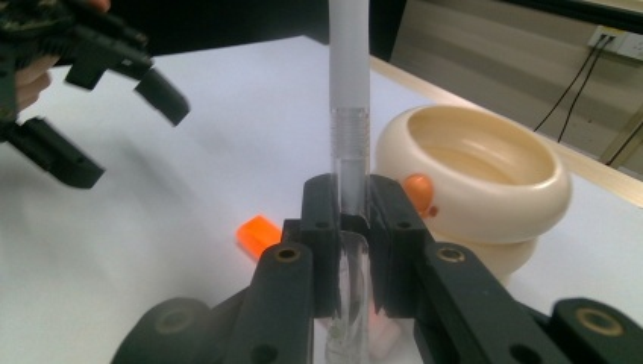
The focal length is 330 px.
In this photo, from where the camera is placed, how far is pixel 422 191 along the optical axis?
5.93 inches

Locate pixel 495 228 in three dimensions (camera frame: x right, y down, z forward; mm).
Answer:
(79, 21, 148)

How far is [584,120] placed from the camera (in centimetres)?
122.9

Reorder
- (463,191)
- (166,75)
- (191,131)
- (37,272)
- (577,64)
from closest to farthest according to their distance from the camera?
(463,191)
(37,272)
(191,131)
(166,75)
(577,64)

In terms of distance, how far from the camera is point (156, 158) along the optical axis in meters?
0.291

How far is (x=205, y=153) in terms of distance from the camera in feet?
0.995

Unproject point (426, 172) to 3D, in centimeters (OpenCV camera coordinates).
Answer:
(5.0, -0.5, 15.3)

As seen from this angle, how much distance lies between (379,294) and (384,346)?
109 millimetres

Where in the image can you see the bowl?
[470,175]

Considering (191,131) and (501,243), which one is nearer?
(501,243)

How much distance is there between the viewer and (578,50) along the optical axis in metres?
1.176

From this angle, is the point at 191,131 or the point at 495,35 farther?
the point at 495,35

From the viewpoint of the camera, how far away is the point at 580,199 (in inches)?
12.03

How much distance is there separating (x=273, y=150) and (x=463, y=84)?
148.0cm

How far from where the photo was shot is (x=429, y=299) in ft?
0.222

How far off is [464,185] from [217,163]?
0.216 metres

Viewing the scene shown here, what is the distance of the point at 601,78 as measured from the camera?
1.150 m

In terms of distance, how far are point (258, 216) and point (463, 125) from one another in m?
0.149
